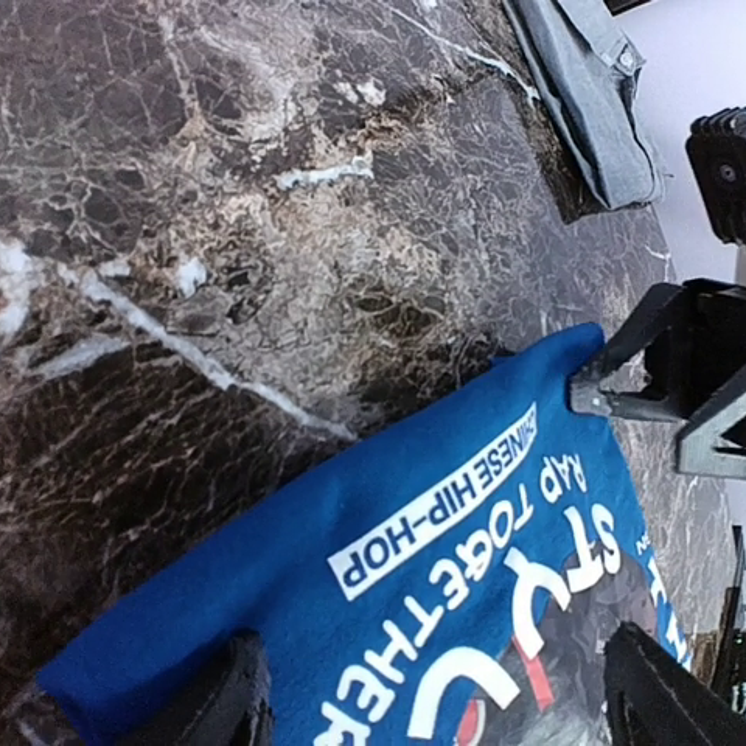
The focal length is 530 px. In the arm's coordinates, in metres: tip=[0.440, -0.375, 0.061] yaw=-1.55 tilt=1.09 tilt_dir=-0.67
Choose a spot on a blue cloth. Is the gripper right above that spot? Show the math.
Blue cloth: pixel (406, 568)
Spot straight below the gripper: (367, 646)
Gap right in the picture ≈ 0.011 m
Gap up in the picture ≈ 0.018 m
Picture right, in the arm's axes = (cos(yaw), sin(yaw)) = (cos(-1.55), sin(-1.55)) = (0.021, -1.000)
Picture up, in the arm's axes = (-sin(yaw), cos(yaw)) = (1.000, 0.021)
Move = gap right × picture right + gap up × picture up = 0.011 × (0.021, -1.000) + 0.018 × (1.000, 0.021) = (0.018, -0.011) m
New position = tip + move = (0.440, -0.375) + (0.018, -0.011) = (0.458, -0.386) m
Distance to move = √(0.018² + (-0.011)²) = 0.021 m
Lined up (within 0.02 m)? 0.021 ≥ 0.02, so no
